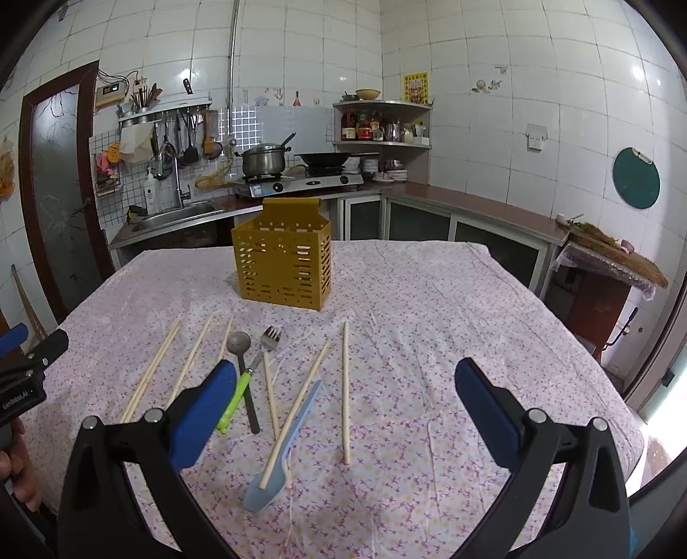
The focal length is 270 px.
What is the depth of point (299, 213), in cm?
44.6
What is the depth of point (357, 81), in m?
1.74
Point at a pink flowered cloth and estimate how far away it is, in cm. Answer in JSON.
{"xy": [430, 344], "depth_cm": 35.4}
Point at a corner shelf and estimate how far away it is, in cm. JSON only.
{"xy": [382, 125], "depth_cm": 181.4}
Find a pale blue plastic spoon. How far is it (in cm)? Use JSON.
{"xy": [279, 456], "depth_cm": 20.5}
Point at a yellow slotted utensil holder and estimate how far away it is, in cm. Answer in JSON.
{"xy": [284, 262], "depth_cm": 40.8}
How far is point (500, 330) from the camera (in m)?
0.38
